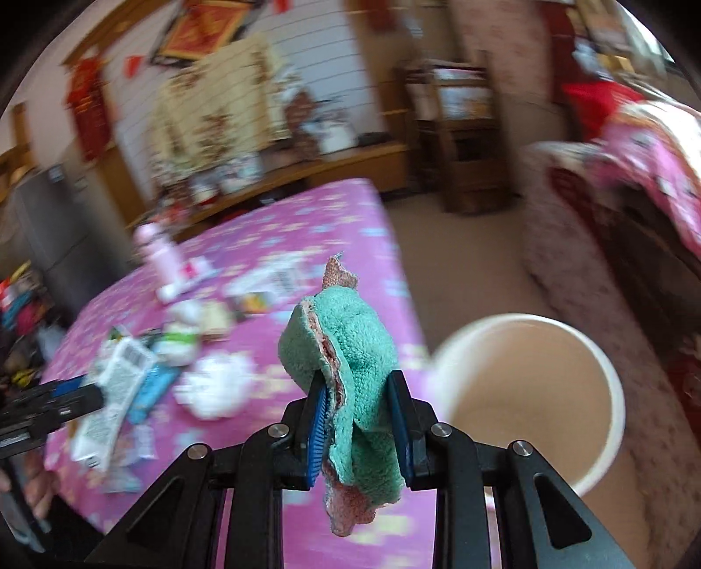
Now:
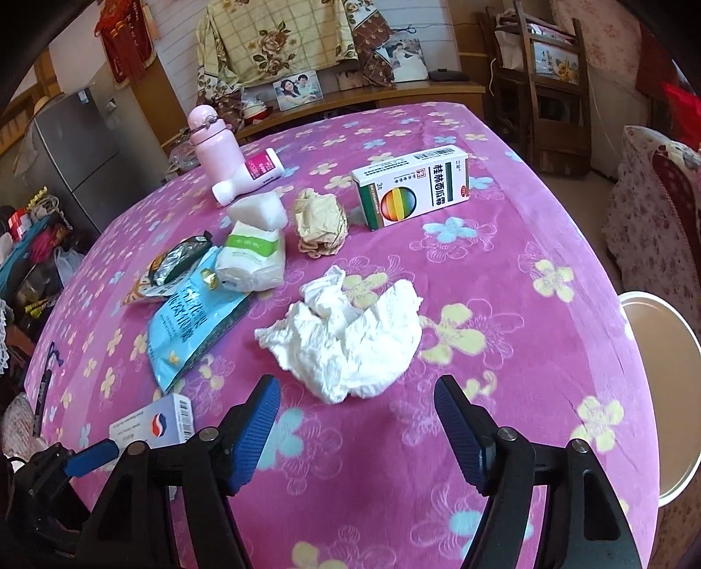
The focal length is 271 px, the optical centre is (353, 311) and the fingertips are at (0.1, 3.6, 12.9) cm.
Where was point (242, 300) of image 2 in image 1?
[176, 371]
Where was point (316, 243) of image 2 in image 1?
[213, 334]
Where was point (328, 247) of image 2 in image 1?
[222, 335]
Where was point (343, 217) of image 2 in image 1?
[230, 316]
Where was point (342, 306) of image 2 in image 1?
[221, 370]
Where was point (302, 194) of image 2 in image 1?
[208, 301]
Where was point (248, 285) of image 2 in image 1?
[177, 362]
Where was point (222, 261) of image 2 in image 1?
[162, 350]
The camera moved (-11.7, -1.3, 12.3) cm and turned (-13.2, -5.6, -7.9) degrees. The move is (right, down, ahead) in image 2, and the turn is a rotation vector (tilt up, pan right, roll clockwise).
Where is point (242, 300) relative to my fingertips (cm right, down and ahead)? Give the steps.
In image 1: (176, 371)
Lens distortion: too large to triangulate
Estimated depth ≈ 20.0 cm
Right of the camera ≈ -8.7 cm
Down from the camera ≈ -0.8 cm
Offset = (right, down, depth) − fingertips = (-8.7, -0.8, 20.0) − (0.1, 3.6, 12.9) = (-8.8, -4.4, 7.1) cm
Would the fingertips close on that exact spot? no
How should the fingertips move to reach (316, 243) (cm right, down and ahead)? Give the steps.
In image 1: (213, 334)
Lens distortion: too large to triangulate
Estimated depth ≈ 21.3 cm
Right of the camera ≈ -2.9 cm
Down from the camera ≈ -5.5 cm
Offset = (right, down, depth) − fingertips = (-2.9, -5.5, 21.3) − (0.1, 3.6, 12.9) = (-3.0, -9.1, 8.4) cm
Would the fingertips close on that exact spot? no
